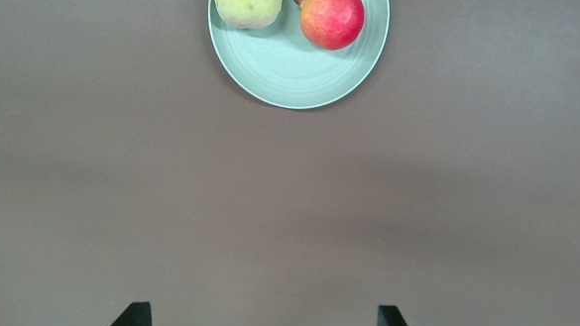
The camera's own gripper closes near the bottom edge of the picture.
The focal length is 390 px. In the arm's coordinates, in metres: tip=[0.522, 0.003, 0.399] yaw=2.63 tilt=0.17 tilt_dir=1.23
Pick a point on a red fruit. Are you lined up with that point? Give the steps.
Red fruit: pixel (333, 13)
Going straight down, the gripper lands at: (273, 136)
Error right in the image: about 0.070 m
Error up in the image: about 0.155 m
Image right, in the arm's axes = (cos(yaw), sin(yaw)) = (cos(2.63), sin(2.63)) = (-0.872, 0.490)
Image up, in the arm's axes = (-sin(yaw), cos(yaw)) = (-0.490, -0.872)
Move = error right * image right + error up * image up = 0.070 * (-0.872, 0.490) + 0.155 * (-0.490, -0.872) = (-0.137, -0.101) m
New position = tip + move = (0.522, 0.003) + (-0.137, -0.101) = (0.385, -0.098) m
Distance to move = sqrt((-0.137)^2 + (-0.101)^2) = 0.170 m
Lined up (within 0.02 m)? 0.170 >= 0.02, so no
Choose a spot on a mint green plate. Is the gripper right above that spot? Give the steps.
Mint green plate: pixel (272, 60)
Going straight down, the gripper lands at: (273, 136)
Error right in the image: about 0.000 m
Error up in the image: about 0.104 m
Image right, in the arm's axes = (cos(yaw), sin(yaw)) = (cos(2.63), sin(2.63)) = (-0.872, 0.490)
Image up, in the arm's axes = (-sin(yaw), cos(yaw)) = (-0.490, -0.872)
Move = error right * image right + error up * image up = 0.000 * (-0.872, 0.490) + 0.104 * (-0.490, -0.872) = (-0.051, -0.091) m
New position = tip + move = (0.522, 0.003) + (-0.051, -0.091) = (0.471, -0.088) m
Distance to move = sqrt((-0.051)^2 + (-0.091)^2) = 0.104 m
Lined up (within 0.02 m)? 0.104 >= 0.02, so no
